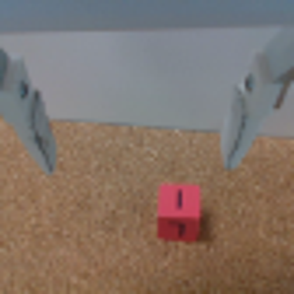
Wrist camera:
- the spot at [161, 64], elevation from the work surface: 7 centimetres
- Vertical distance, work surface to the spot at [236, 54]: 9 centimetres
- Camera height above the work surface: 28 centimetres
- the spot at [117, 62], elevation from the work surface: 7 centimetres
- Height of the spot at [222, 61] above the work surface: 8 centimetres
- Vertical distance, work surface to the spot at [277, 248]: 0 centimetres
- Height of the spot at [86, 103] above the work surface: 2 centimetres
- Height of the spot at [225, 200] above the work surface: 0 centimetres
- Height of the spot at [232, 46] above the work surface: 10 centimetres
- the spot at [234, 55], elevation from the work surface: 9 centimetres
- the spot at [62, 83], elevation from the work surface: 4 centimetres
